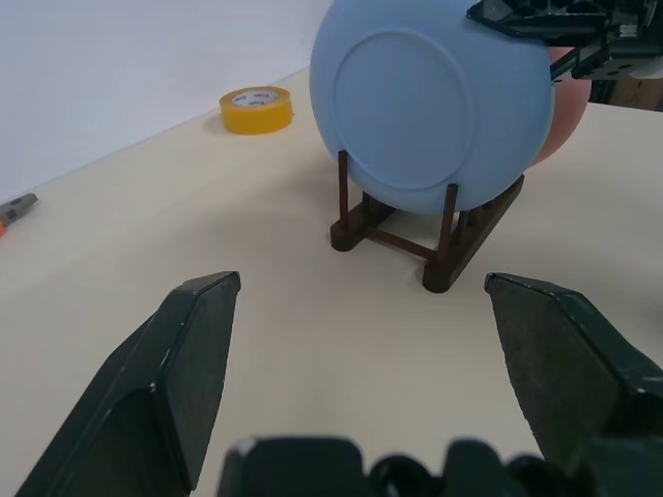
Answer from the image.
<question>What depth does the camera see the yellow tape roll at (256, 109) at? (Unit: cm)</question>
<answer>54.2</answer>
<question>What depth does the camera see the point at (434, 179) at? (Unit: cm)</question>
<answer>27.4</answer>
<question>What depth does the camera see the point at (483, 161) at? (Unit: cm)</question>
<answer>25.3</answer>
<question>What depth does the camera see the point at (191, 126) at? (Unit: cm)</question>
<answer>58.5</answer>
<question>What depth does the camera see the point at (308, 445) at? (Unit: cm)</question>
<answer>5.2</answer>
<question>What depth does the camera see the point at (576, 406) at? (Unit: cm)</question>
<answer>6.8</answer>
